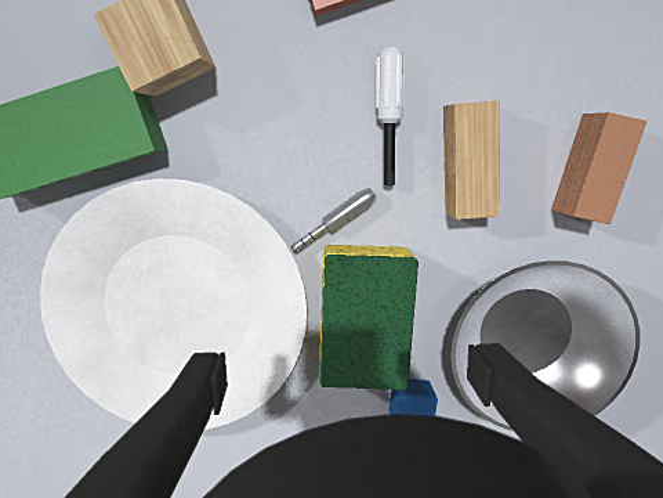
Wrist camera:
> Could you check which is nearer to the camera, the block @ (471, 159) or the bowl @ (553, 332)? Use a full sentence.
When the block @ (471, 159) and the bowl @ (553, 332) are compared by distance to the camera, the closer is the block.
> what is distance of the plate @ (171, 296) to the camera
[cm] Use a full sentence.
The range from the camera to the plate @ (171, 296) is 36.5 cm.
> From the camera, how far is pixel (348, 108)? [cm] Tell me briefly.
Pixel (348, 108) lies at roughly 34.2 cm from the camera.
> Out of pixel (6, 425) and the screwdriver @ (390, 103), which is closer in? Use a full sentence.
Of pixel (6, 425) and the screwdriver @ (390, 103), the lower depth value goes to the screwdriver @ (390, 103).
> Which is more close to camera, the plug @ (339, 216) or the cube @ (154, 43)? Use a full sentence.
In this photo, of the plug @ (339, 216) and the cube @ (154, 43), the one closer to the camera is the cube.
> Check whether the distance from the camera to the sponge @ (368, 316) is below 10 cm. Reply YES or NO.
NO
